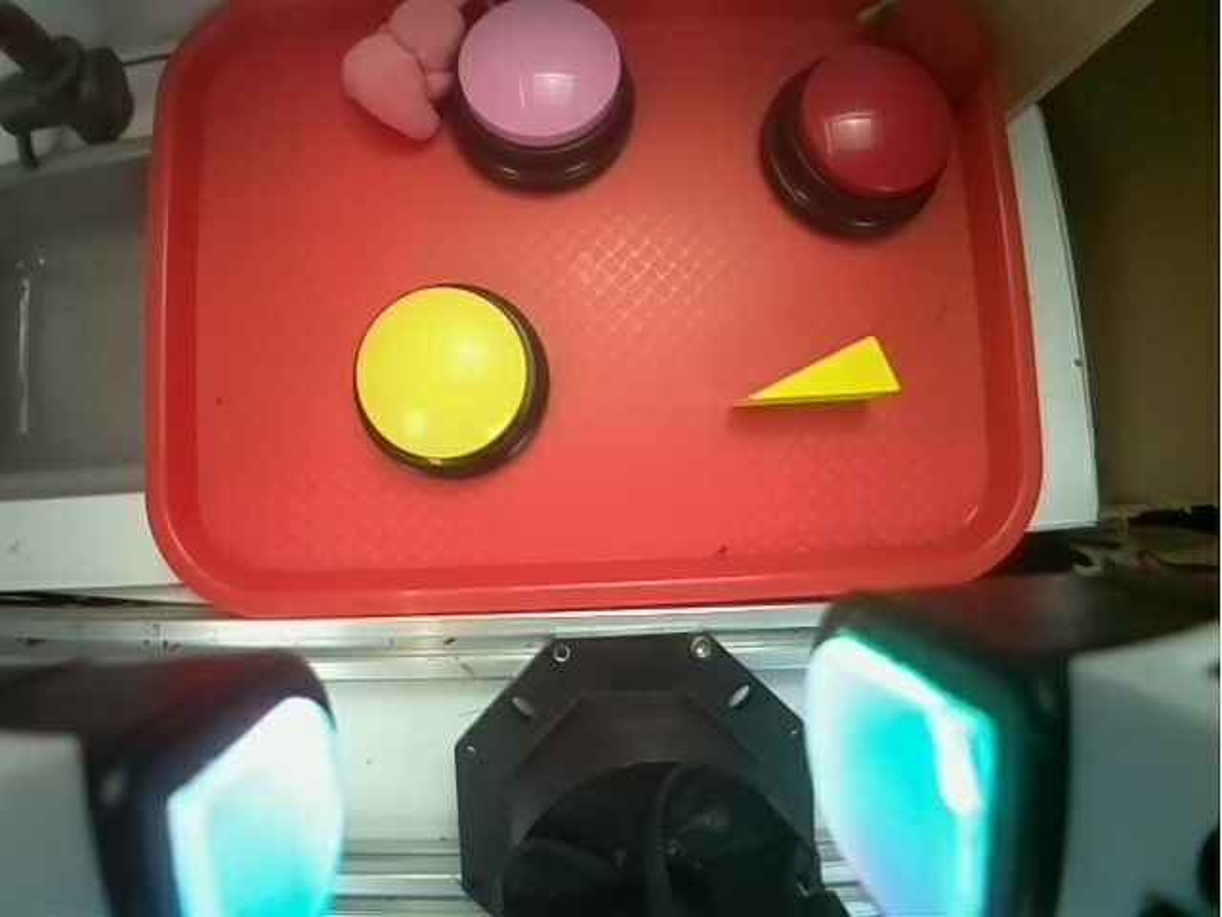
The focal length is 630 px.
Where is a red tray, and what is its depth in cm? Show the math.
Position in the image: (629, 514)
Endpoints: (147, 308), (1026, 308)
Apparent span = 1026 - 147 = 879 px
Real span ≈ 41.0 cm
Distance from the camera = focal length × real span / apparent span = 630 × 41.0 / 879 = 29.4 cm
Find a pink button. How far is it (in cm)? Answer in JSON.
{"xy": [539, 79], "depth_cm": 26.8}
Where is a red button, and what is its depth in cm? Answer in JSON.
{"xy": [869, 125], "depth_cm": 26.6}
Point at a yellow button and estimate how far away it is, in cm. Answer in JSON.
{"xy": [445, 373], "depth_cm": 25.9}
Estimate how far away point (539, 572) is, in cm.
28.6
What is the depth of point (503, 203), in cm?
29.7
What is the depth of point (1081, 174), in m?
0.296
